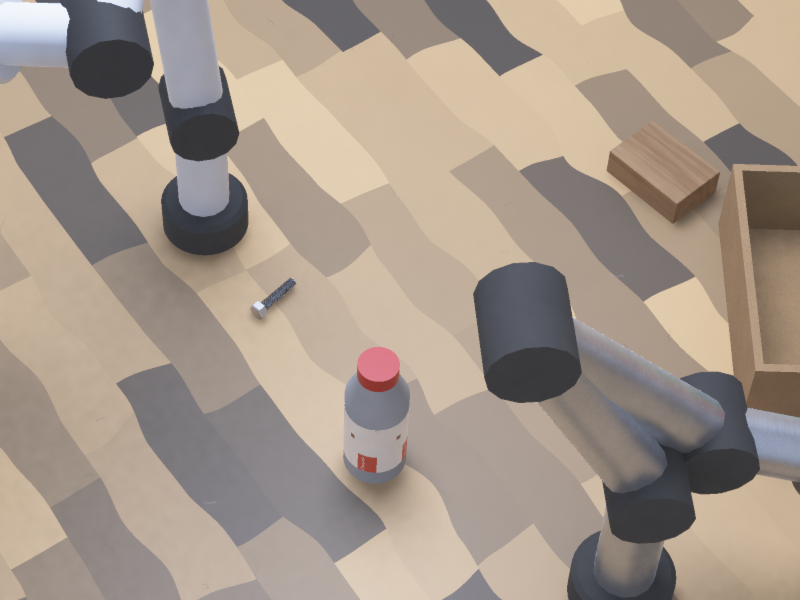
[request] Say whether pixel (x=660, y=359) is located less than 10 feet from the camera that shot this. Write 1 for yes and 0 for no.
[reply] 1
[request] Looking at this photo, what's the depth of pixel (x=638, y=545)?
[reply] 4.6 feet.
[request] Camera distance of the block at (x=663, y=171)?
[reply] 5.6 feet.
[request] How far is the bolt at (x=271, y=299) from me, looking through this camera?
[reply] 5.4 feet.
